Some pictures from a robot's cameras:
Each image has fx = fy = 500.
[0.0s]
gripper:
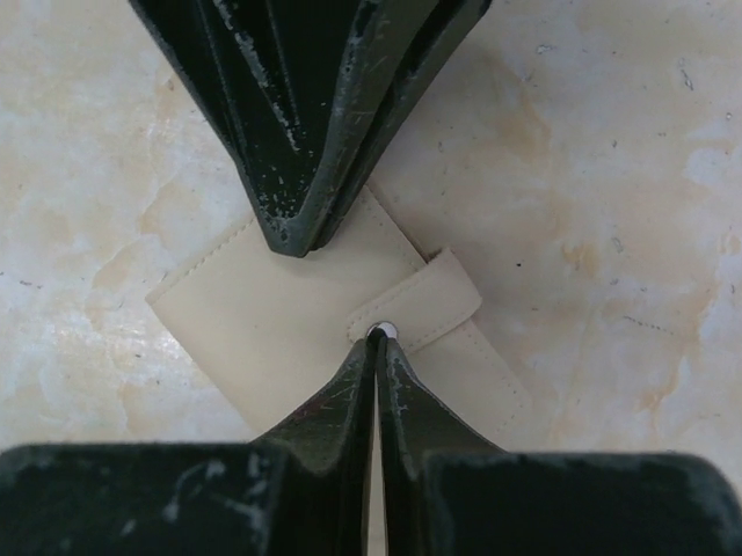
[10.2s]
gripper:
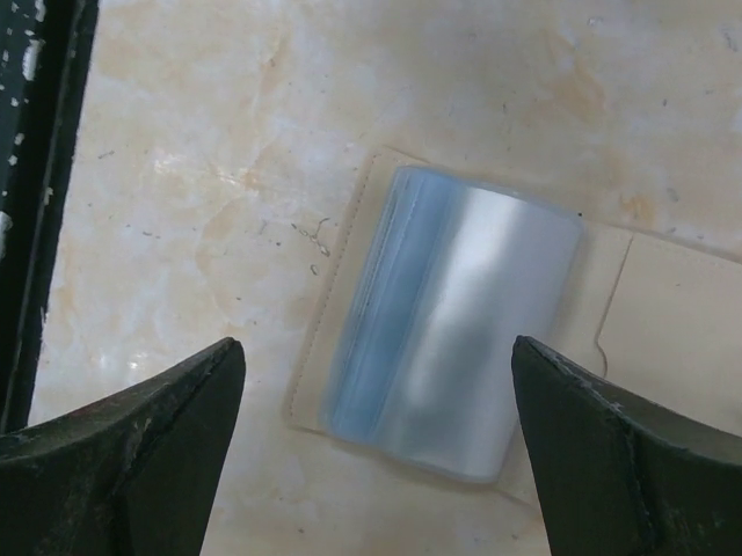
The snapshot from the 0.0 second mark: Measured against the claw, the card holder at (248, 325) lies left.
